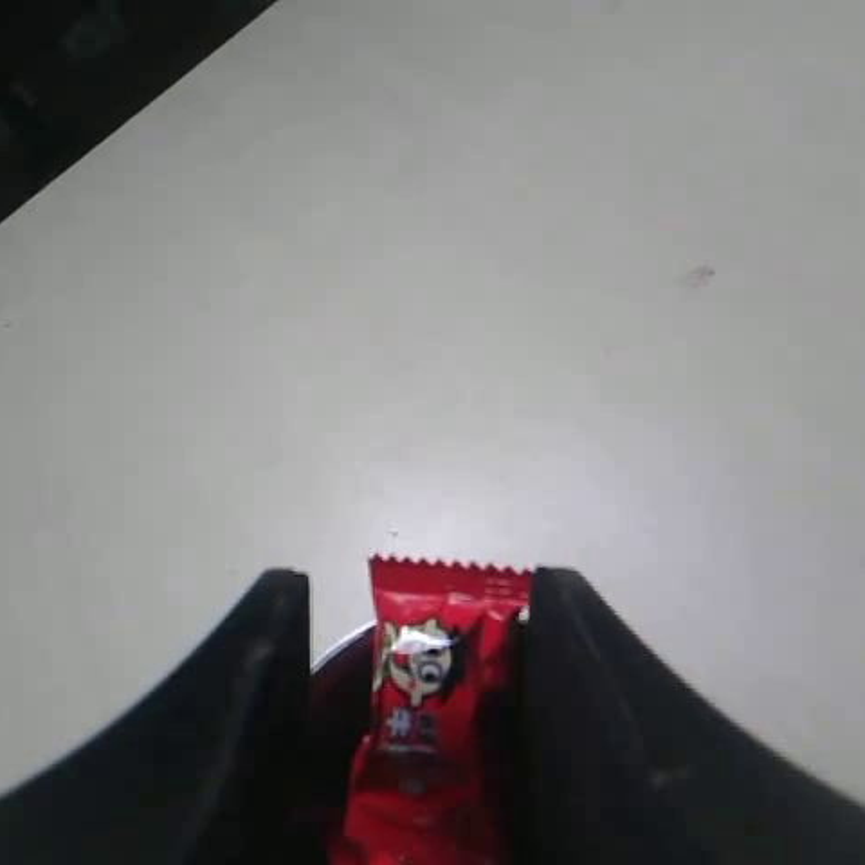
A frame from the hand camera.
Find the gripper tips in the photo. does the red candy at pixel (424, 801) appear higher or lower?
Lower
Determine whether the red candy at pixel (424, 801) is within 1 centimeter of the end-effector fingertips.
No
